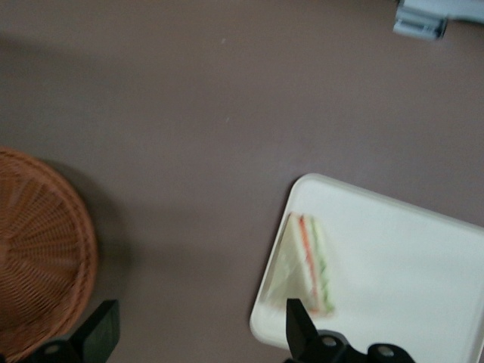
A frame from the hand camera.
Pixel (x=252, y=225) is 0 in above the table.
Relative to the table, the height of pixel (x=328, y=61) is 0 in.
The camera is 18 in above the table.
